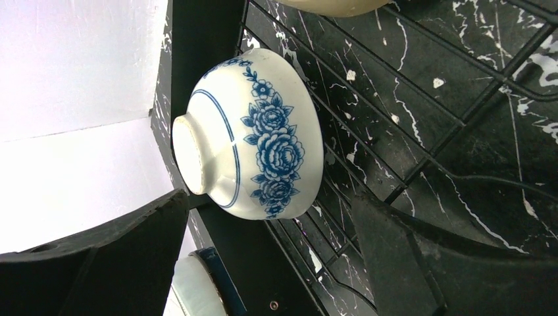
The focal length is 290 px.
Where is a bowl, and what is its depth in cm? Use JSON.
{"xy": [247, 133], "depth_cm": 14.4}
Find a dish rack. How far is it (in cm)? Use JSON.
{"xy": [316, 240], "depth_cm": 23.0}
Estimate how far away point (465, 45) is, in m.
0.112
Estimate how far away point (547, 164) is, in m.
0.101
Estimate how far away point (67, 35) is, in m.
0.375
